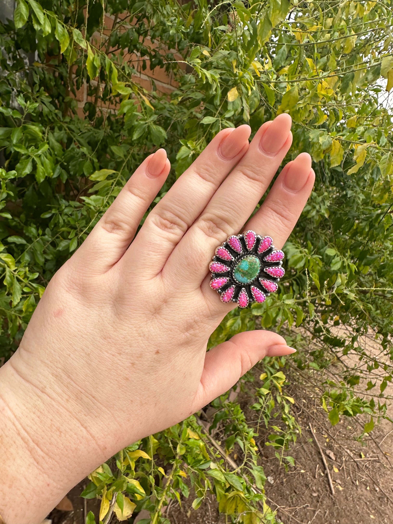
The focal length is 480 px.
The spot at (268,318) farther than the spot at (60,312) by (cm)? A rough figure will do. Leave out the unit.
6
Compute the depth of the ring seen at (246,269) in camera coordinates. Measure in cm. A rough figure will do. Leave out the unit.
21
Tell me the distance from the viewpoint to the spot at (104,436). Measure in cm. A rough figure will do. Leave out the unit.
21
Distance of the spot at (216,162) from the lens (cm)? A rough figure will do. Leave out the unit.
22
